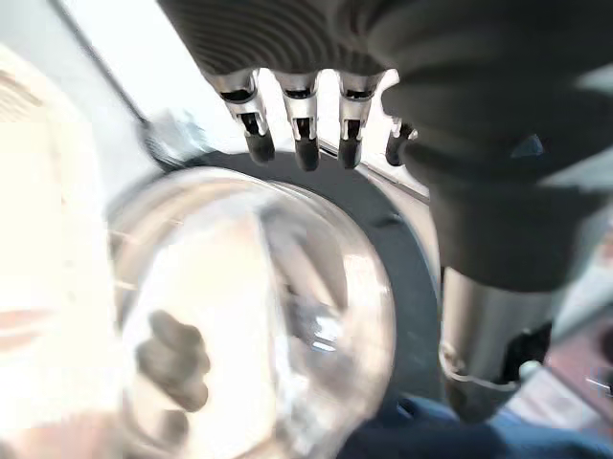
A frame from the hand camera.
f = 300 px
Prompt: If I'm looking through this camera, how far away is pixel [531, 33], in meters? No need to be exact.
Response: The depth is 0.04m.

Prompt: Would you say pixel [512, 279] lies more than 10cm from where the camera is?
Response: nope

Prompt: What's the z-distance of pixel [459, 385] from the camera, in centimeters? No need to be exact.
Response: 9cm or so.

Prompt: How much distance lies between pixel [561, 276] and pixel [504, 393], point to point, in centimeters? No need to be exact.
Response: They're about 4cm apart.

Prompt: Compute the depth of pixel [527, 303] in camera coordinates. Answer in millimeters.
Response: Somewhere near 66mm.

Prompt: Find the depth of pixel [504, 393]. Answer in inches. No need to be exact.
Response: I'd say 3in.

